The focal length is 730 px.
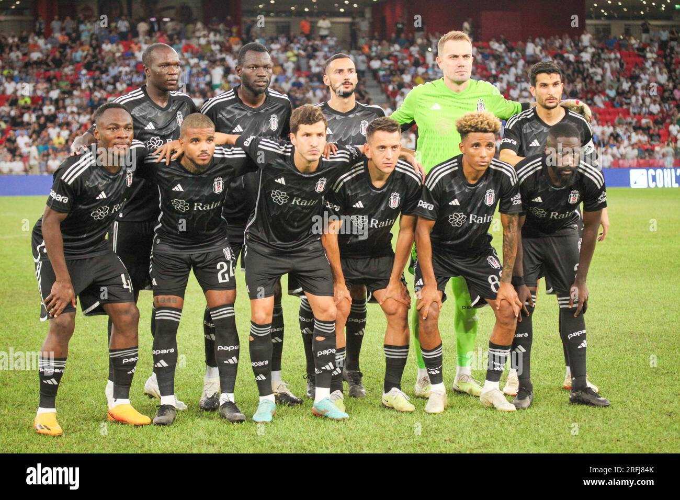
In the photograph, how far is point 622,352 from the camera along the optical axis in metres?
6.92

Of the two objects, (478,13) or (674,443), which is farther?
(478,13)

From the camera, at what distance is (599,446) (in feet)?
14.9

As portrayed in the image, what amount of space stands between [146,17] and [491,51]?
1600 cm

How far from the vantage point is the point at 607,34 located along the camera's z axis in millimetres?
39812

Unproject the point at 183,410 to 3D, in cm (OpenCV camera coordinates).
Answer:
(-117, 120, 548)

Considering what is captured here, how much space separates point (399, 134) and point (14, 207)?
17.3 meters

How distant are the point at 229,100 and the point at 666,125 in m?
27.6

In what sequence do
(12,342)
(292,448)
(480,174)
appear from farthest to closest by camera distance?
(12,342) → (480,174) → (292,448)

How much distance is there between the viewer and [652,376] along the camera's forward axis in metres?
6.08

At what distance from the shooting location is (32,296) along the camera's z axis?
32.8 feet

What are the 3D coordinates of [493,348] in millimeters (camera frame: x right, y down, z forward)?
(1151, 742, 5520)

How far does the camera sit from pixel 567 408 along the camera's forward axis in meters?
5.35

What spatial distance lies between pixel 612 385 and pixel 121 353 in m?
3.82

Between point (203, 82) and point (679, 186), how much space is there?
59.1ft

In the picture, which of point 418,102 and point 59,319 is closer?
point 59,319

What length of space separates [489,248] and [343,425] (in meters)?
1.78

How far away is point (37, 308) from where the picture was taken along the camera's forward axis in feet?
30.3

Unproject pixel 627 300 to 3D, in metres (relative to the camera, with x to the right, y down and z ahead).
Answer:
(3.63, 0.64, 9.26)

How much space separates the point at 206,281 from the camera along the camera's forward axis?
5.36 meters

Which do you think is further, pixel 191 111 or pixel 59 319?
pixel 191 111

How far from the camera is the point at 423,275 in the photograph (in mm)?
5426

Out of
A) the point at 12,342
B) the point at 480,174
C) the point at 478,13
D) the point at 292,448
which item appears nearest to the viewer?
the point at 292,448
